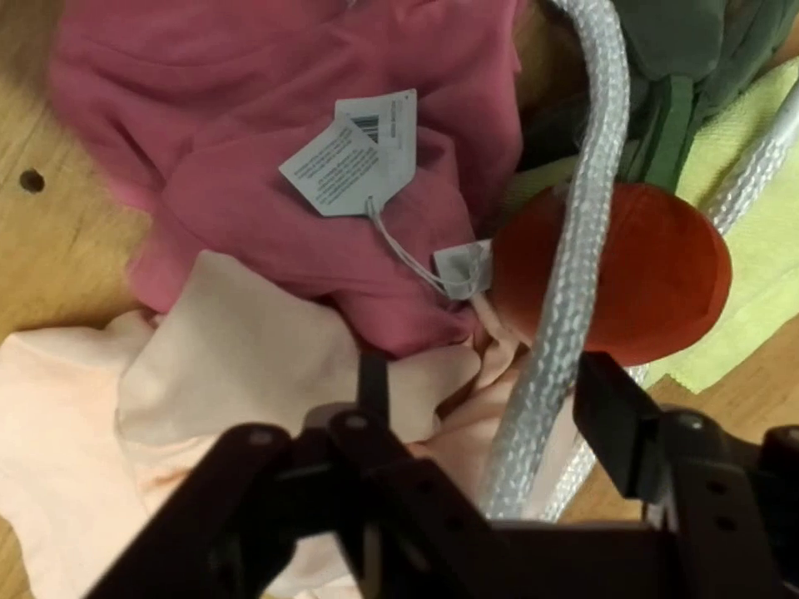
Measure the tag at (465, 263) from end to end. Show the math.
True span ~ 1.8 cm
Edge pixels: (461, 245), (472, 295)
Apparent span = sqrt((472 - 461)**2 + (295 - 245)**2) = 51 px
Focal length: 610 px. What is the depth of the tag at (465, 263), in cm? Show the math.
Distance = focal length * true span / apparent span = 610 * 1.8 / 51 = 21.5 cm
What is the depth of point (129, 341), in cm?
24.4
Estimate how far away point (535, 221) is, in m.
0.213
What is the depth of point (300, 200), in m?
0.225
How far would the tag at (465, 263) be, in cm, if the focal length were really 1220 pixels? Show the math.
Distance = focal length * true span / apparent span = 1220 * 1.8 / 51 = 43.1 cm
